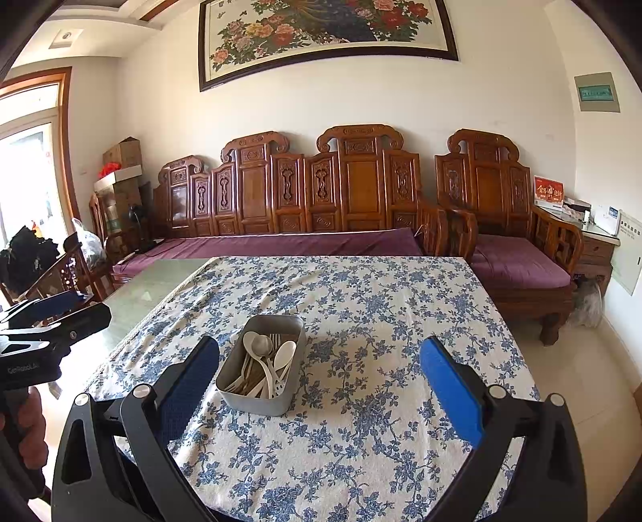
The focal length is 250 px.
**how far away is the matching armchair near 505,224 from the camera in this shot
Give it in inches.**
Looks like 47.5 in.

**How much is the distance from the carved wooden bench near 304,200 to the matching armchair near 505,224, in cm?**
Approximately 130.2 cm.

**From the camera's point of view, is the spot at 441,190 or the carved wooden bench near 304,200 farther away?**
It's the carved wooden bench near 304,200.

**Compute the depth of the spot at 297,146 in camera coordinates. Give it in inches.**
About 57.4 in.

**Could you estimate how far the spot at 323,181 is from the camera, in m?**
It's about 1.447 m away.

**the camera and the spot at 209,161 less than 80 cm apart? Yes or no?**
No.

